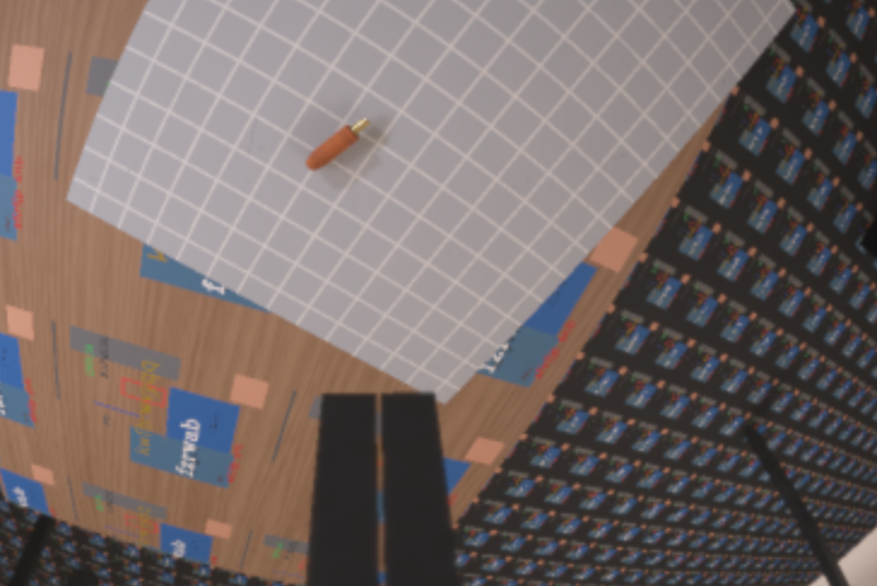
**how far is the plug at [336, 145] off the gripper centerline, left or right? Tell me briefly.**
Something like 2.2 cm to the left.

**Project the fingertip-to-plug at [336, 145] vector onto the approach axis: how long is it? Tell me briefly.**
I'd say 21.4 cm.

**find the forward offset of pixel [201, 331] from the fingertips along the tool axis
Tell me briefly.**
Estimated 22.1 cm.

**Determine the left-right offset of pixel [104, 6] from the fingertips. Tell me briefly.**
Probably 15.6 cm to the left.

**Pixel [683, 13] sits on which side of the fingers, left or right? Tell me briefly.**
From what I can see, right.

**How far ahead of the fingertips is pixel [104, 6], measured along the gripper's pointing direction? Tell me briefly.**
23.1 cm ahead.

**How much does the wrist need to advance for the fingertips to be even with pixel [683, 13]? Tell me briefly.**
Approx. 22.9 cm.

